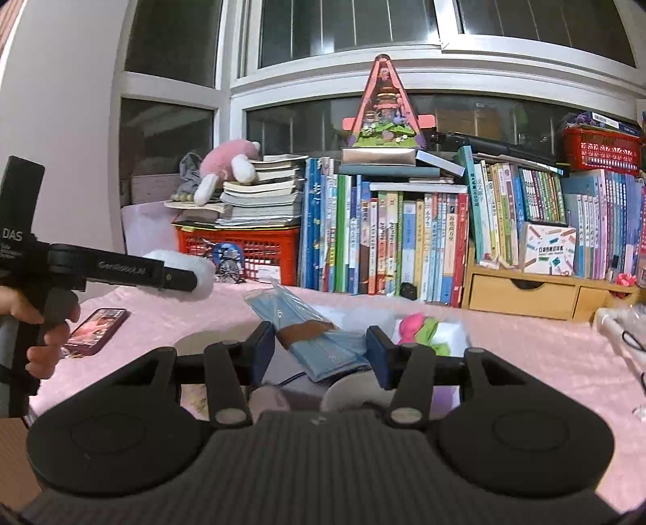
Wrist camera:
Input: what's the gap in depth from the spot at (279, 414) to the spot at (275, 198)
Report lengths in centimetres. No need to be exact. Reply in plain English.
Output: Something like 58 centimeters.
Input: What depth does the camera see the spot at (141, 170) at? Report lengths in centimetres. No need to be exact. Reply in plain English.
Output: It's 68 centimeters away.
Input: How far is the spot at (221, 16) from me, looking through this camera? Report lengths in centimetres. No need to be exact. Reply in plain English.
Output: Approximately 79 centimeters.
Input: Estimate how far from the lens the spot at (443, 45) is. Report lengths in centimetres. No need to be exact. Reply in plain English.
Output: 57 centimeters.
